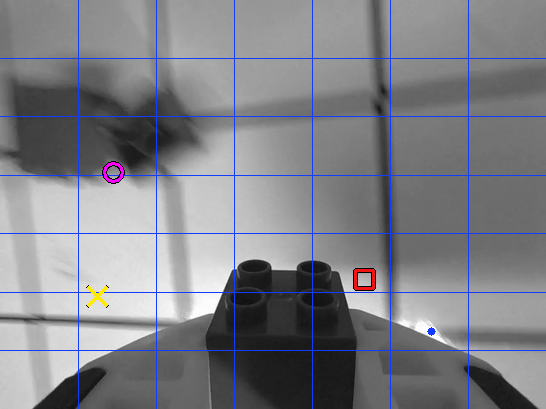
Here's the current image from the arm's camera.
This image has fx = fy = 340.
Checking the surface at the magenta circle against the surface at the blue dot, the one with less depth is the surface at the blue dot.
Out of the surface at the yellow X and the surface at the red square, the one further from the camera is the surface at the yellow X.
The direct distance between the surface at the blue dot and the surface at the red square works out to 0.034 m.
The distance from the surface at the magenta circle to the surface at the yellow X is 0.069 m.
